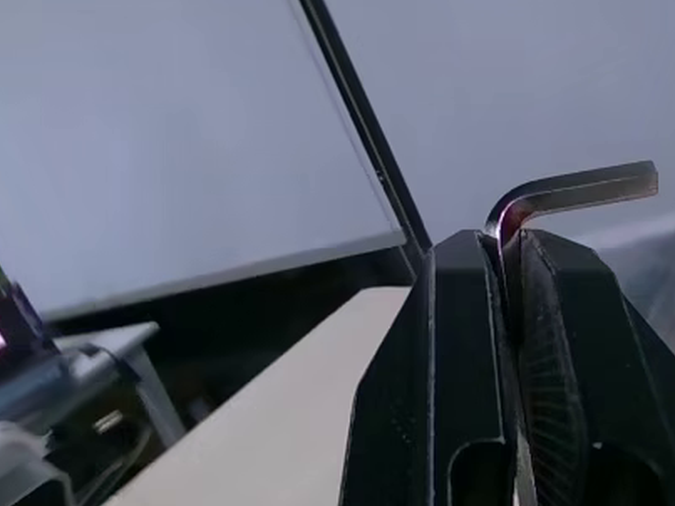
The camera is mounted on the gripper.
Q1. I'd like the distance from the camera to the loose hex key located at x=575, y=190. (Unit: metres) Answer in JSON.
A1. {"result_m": 0.095}

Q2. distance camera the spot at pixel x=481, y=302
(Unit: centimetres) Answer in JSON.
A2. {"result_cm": 7.3}

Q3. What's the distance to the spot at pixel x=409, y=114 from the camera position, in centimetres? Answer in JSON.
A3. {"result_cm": 89.4}

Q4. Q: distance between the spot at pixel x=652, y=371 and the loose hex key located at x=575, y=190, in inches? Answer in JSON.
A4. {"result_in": 1.5}

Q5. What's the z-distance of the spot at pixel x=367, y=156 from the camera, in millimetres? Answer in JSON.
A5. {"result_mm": 981}

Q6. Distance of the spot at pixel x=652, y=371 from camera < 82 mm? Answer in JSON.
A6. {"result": true}

